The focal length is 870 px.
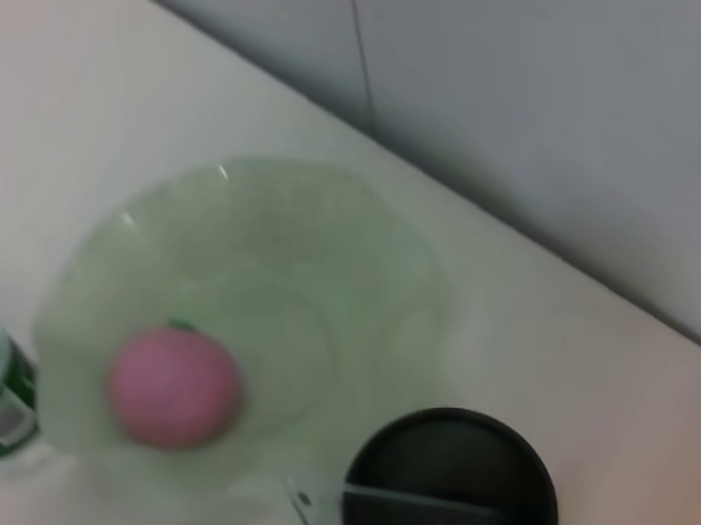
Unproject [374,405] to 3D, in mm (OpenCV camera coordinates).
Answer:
(13, 77, 472)

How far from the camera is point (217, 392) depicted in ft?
1.46

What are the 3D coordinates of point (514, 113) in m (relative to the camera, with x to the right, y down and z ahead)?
(0.088, -0.080, 0.475)

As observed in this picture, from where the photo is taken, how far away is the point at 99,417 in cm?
44.8

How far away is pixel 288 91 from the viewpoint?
61.8 centimetres

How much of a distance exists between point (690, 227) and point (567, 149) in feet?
0.24

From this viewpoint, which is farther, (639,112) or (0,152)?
(0,152)

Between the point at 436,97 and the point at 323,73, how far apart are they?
111 millimetres

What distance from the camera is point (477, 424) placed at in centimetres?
35.5

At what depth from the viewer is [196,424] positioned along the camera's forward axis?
0.44m

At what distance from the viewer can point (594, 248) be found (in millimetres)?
502

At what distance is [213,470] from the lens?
0.46 metres

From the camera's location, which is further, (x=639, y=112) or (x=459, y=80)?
(x=459, y=80)

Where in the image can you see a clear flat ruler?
(374, 512)

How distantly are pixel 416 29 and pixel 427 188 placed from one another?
0.10 metres

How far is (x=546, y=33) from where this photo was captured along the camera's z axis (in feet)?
1.37

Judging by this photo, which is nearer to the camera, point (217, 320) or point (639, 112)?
point (639, 112)

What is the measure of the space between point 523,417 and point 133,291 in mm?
229
